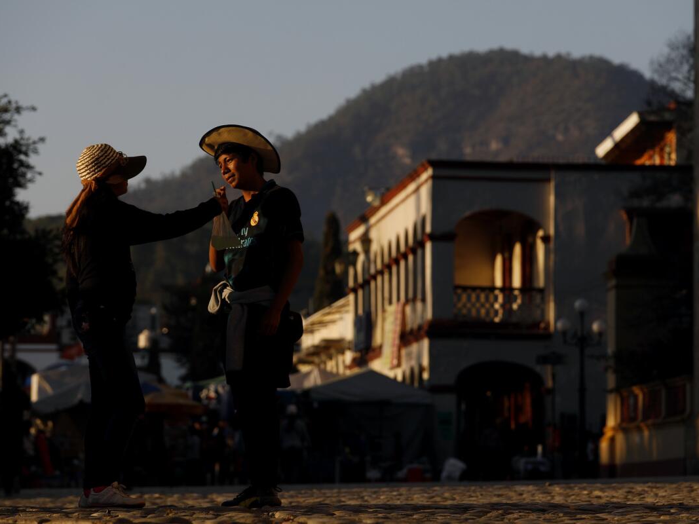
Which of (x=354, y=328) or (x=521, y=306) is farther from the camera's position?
(x=354, y=328)

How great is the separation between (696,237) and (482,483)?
22.5 feet

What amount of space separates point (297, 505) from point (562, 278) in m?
33.9

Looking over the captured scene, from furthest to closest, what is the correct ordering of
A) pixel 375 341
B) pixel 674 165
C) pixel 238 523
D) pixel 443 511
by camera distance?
pixel 375 341 > pixel 674 165 > pixel 443 511 > pixel 238 523

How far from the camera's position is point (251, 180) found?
29.7ft

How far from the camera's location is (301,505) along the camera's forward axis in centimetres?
969

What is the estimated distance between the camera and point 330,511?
337 inches

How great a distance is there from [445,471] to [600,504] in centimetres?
2083

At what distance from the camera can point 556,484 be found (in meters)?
16.8

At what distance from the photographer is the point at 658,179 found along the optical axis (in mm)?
42054

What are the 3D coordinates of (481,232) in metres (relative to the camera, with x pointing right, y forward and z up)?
(3.78, 48.09, 0.85)

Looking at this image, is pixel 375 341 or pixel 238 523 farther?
pixel 375 341

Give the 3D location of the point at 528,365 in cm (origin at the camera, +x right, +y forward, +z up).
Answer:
(458, 4309, -266)

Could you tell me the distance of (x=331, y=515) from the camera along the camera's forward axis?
8.08 m

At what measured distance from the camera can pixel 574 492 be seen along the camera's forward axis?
1378 cm

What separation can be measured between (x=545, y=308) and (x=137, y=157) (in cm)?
3493

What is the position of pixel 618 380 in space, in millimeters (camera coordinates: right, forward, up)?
(4548, 28438, -2009)

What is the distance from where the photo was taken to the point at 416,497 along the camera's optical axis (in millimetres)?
13262

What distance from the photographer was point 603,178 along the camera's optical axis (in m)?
43.4

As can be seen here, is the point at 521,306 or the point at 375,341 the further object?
the point at 375,341

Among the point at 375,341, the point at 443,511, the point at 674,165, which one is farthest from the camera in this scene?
the point at 375,341

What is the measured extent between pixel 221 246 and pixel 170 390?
25.9 m

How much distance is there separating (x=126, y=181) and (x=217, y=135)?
619 millimetres
